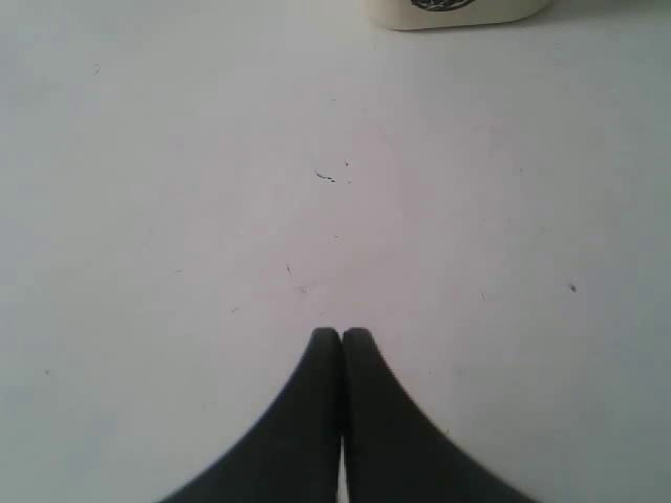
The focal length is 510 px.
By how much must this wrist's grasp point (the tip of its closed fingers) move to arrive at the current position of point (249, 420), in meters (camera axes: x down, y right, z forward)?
(0.049, -0.037, 0.099)

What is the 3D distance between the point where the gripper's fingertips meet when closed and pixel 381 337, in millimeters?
118

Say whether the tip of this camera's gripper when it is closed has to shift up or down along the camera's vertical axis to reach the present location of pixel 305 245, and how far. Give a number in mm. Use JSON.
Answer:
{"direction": "up", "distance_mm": 22}

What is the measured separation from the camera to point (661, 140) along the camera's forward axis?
293 millimetres

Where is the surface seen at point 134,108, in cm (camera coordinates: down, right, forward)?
(-9.0, -14.9, 38.9)

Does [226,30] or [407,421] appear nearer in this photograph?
[407,421]

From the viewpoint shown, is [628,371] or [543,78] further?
[543,78]

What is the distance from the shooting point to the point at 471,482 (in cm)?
6.2

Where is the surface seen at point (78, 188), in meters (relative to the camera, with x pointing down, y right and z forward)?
(-0.026, -0.165, 0.336)

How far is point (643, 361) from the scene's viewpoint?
0.21m

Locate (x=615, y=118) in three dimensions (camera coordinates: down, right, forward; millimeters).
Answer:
(-65, 167, 309)

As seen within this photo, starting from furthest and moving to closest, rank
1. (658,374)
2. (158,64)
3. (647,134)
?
1. (158,64)
2. (647,134)
3. (658,374)

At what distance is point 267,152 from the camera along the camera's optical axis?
33.4 cm

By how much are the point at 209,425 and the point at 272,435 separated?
0.16 m

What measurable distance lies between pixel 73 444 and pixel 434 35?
0.35m

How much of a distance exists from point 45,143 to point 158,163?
0.324 feet

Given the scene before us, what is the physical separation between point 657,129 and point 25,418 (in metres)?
0.36

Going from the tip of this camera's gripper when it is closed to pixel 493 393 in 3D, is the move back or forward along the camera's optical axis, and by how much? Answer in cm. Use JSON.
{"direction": "forward", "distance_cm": 9.2}

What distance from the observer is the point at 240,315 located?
254 mm

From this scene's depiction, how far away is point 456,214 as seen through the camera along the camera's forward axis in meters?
0.28

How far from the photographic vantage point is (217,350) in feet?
0.80

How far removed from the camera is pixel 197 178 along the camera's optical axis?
0.33 meters

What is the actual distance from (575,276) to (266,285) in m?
0.15

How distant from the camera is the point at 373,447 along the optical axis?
0.07 m

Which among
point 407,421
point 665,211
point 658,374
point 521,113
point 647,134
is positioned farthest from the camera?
point 521,113

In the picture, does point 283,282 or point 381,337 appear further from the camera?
point 283,282

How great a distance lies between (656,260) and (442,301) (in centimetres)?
10.1
